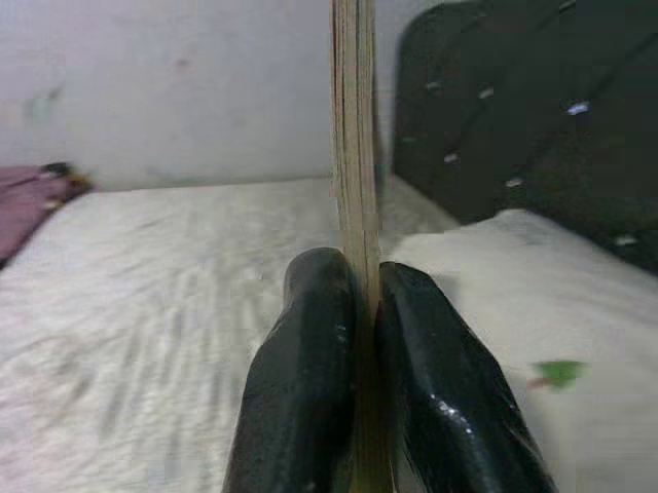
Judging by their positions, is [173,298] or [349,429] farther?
[173,298]

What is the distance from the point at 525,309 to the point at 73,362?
69.2cm

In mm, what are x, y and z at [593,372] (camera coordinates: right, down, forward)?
(291, 141, 461)

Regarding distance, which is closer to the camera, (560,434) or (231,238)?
(560,434)

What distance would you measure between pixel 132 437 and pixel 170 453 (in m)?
0.063

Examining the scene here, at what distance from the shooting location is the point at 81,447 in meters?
0.531

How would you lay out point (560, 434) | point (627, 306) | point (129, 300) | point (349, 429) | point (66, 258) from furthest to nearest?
point (66, 258) → point (129, 300) → point (627, 306) → point (560, 434) → point (349, 429)

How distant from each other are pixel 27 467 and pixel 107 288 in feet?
1.346

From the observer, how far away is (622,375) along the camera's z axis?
1.469 feet

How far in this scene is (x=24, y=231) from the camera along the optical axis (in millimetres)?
1074

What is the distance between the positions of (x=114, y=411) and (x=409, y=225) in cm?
82.1

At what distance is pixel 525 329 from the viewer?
53.4 centimetres

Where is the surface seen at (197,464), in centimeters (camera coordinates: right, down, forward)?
(-16.3, 26.8, 50.7)

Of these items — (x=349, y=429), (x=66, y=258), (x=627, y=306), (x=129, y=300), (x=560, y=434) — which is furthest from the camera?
(x=66, y=258)

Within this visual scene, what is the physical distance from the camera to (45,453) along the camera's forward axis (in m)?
0.524

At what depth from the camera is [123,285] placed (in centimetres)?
87.4

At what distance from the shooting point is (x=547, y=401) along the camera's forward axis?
46.8 cm

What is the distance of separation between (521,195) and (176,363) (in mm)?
755

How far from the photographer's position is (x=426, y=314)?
2.81 inches

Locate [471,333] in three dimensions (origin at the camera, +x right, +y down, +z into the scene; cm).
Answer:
(2.4, 1.5, 7.0)

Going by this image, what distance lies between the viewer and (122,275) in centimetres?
90.7

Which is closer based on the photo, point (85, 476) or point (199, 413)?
point (85, 476)

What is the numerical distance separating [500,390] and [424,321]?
15mm
